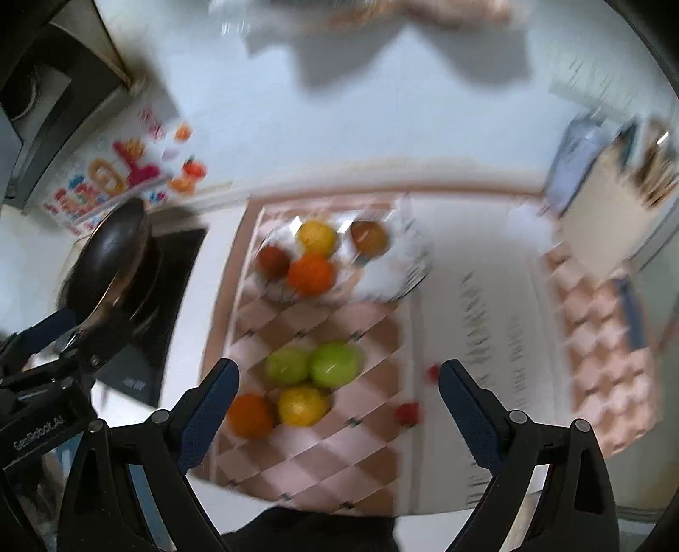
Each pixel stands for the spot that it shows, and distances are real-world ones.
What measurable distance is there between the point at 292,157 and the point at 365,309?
325 millimetres

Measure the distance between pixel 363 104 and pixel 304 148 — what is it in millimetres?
142

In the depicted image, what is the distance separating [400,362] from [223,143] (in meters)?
0.499

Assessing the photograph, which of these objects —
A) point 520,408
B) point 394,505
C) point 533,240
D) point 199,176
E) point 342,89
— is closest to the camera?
point 394,505

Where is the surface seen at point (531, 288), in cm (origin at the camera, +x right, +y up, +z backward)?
(32.1, 0.1, -34.8)

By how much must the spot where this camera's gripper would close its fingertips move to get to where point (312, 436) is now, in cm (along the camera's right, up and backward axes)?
(-3.5, -16.2, -18.1)

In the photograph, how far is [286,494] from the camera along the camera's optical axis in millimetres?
273

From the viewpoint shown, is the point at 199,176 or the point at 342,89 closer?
the point at 342,89

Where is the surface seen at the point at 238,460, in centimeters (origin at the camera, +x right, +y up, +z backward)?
(-14.5, -25.1, -30.4)

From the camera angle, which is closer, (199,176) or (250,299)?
(250,299)

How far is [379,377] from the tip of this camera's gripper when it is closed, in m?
0.229

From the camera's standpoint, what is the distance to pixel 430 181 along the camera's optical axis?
0.479 metres

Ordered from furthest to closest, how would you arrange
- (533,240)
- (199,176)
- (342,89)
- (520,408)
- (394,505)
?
1. (199,176)
2. (533,240)
3. (342,89)
4. (520,408)
5. (394,505)

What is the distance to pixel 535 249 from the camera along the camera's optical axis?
37.4 centimetres

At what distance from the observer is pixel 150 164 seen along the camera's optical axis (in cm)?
44.1

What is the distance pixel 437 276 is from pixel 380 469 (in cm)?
29.3

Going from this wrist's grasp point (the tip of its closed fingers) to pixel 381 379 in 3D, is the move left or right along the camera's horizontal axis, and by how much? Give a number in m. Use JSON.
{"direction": "right", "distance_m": 0.058}

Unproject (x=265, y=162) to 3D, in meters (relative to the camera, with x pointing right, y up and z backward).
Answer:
(-0.146, 0.254, -0.472)

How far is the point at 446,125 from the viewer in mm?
369

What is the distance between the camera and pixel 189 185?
51.5 cm

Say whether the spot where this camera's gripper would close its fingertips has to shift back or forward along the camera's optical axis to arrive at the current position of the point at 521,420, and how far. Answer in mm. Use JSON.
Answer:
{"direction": "back", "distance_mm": 68}

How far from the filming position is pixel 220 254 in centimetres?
49.1

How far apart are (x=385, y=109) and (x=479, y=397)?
0.440 metres

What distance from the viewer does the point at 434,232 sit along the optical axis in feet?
1.405

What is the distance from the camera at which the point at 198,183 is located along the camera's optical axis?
51.2cm

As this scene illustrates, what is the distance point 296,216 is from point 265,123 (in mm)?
195

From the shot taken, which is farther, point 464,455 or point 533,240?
point 533,240
